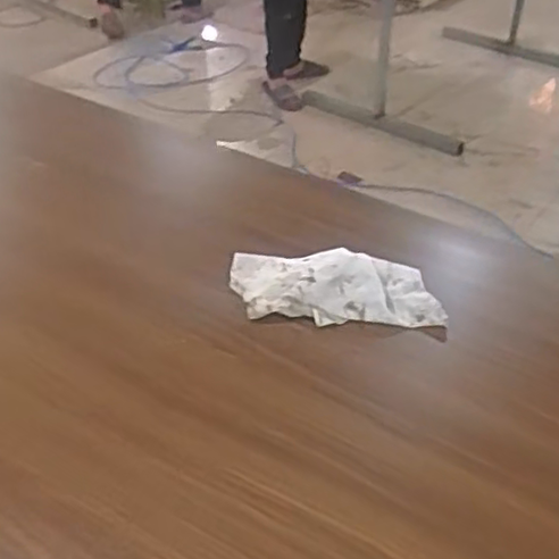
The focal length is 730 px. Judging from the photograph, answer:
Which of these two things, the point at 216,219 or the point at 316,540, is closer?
the point at 316,540

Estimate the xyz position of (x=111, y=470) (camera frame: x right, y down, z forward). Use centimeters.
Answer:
(-15.0, 17.1, 64.3)

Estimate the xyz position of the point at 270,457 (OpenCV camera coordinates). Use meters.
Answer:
(-0.008, 0.163, 0.654)

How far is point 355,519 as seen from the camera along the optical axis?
599 millimetres

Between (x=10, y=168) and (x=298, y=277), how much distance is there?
21.13 inches

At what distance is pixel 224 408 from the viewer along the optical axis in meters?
0.701

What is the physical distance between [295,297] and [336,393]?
0.430 ft

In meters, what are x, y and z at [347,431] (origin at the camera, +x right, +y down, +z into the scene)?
(0.064, 0.144, 0.677)

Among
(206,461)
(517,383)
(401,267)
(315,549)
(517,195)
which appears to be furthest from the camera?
(517,195)

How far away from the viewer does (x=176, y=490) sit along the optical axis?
0.623 metres

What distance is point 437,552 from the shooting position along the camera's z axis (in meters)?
0.573

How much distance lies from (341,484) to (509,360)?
0.243 metres

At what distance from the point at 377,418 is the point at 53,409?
0.314 m

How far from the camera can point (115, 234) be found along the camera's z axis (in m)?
0.958

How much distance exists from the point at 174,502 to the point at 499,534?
0.276 meters

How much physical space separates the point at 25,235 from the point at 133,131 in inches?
11.64

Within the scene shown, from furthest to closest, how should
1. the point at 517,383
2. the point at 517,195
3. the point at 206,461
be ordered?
the point at 517,195 → the point at 517,383 → the point at 206,461

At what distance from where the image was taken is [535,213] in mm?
2541

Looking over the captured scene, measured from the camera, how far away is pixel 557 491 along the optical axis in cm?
61.9

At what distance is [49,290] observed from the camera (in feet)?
2.855

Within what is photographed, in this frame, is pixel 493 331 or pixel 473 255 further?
pixel 473 255

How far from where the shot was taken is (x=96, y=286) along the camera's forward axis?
0.867 metres
